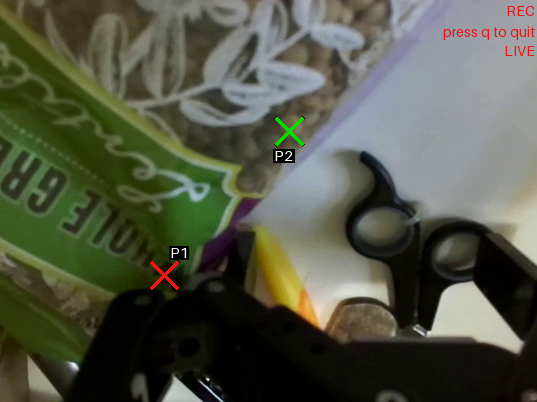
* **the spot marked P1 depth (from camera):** 0.124 m
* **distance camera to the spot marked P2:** 0.104 m
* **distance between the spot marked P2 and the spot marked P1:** 0.058 m
